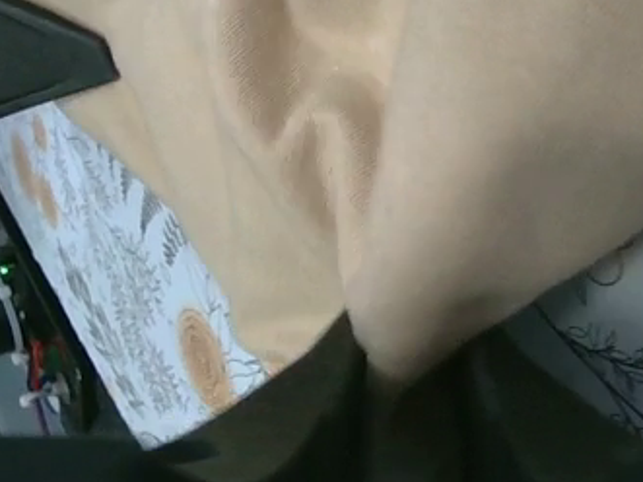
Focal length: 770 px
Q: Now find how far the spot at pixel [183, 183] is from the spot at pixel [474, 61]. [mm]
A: About 113 millimetres.
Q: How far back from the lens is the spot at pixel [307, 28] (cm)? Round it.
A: About 14 centimetres.
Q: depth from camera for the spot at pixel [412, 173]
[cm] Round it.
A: About 11 centimetres.
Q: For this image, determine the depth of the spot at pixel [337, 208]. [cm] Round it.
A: About 14 centimetres.
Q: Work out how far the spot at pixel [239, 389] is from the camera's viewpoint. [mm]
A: About 261 millimetres.
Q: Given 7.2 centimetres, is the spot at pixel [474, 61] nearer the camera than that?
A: No.
